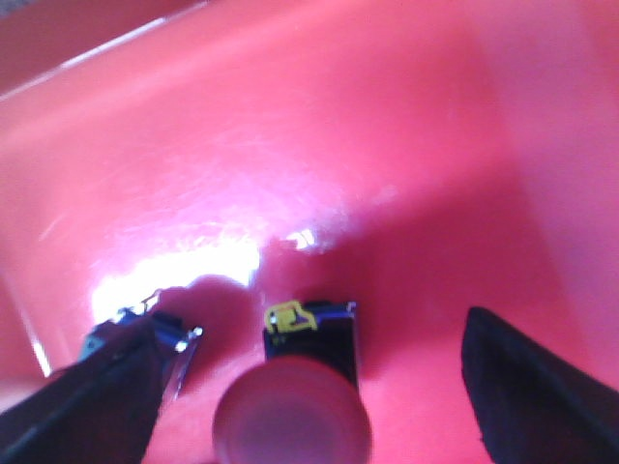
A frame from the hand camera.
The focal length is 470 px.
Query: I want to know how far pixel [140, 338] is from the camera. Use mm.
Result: Looking through the camera, pixel [140, 338] is about 102mm away.
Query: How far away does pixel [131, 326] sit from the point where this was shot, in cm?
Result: The distance between the lens and pixel [131, 326] is 10.8cm.
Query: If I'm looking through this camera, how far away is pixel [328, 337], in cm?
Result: Pixel [328, 337] sits 15.6cm from the camera.
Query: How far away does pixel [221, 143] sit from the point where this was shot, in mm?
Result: Pixel [221, 143] sits 186mm from the camera.
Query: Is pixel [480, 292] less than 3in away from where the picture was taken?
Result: Nope.
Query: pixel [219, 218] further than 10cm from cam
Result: Yep.
